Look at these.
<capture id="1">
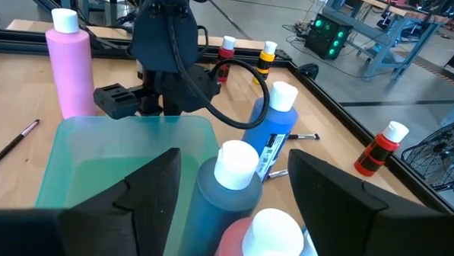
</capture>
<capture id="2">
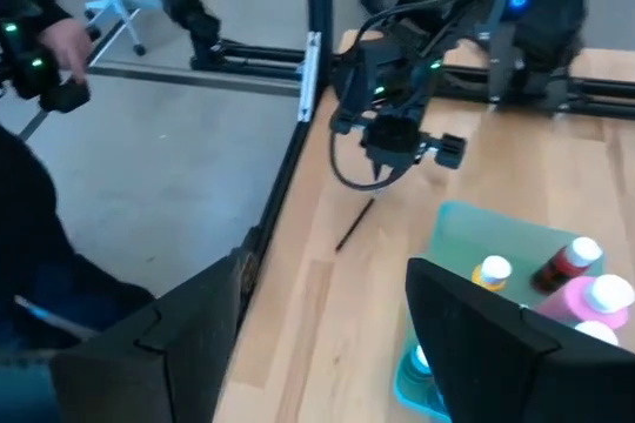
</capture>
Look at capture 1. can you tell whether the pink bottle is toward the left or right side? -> left
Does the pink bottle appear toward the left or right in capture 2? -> right
